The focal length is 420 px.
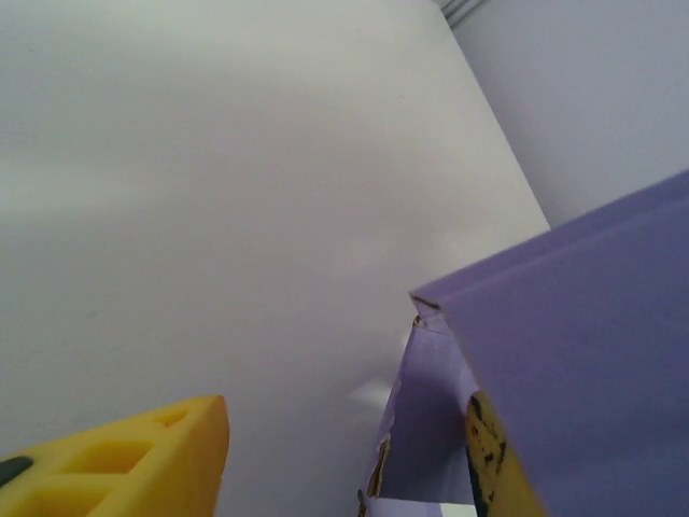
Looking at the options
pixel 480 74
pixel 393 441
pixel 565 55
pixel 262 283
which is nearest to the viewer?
pixel 393 441

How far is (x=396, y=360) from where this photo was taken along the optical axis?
266 millimetres

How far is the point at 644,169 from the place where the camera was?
0.588 m

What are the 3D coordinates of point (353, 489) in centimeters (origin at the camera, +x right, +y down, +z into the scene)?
(0.6, 11.3, 20.5)

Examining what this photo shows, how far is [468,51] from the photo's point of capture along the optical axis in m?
0.721

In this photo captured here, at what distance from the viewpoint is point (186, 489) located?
74mm

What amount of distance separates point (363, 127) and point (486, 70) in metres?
0.469

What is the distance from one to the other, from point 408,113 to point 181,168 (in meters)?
0.290

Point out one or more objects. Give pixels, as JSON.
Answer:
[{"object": "paper box", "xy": [580, 354]}]

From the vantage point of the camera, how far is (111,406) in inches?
5.75

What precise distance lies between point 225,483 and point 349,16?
0.424 m

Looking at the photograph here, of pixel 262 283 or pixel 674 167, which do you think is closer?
pixel 262 283

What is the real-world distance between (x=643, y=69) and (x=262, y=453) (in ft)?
2.259

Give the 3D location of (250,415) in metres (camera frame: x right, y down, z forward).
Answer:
(-0.039, 0.067, 0.182)

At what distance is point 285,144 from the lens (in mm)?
271

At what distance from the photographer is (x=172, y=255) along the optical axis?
18.5cm

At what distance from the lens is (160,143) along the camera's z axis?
0.667 feet

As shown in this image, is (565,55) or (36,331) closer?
(36,331)
